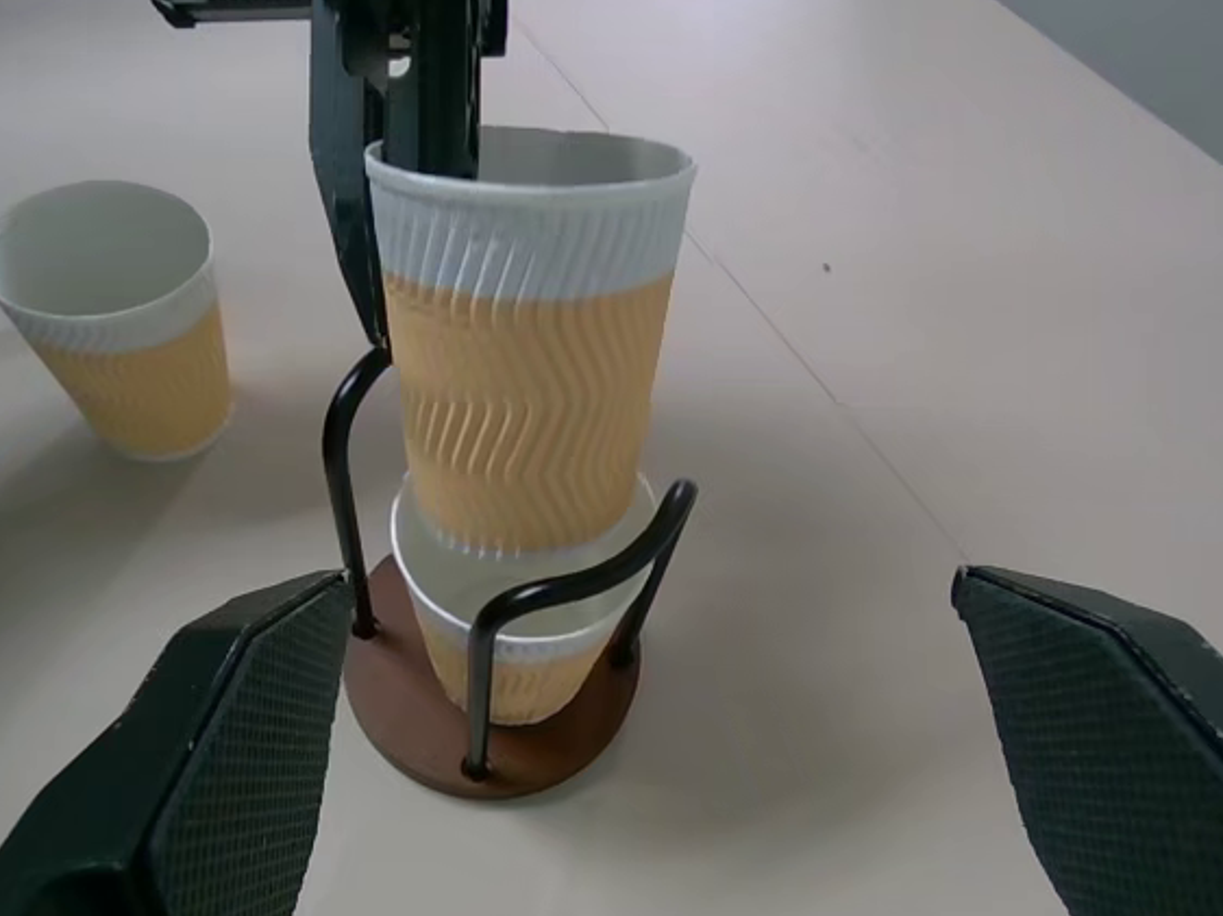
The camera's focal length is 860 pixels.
Up or down: where is the holder at [447, 747] in the image relative to the cup?
down
If the gripper fingers can only open to 6 inches, is the cup too wide to fit between them? True or false?
false
What horizontal direction, left or right, takes the cup to the holder at [447, 747] in this picture?
right
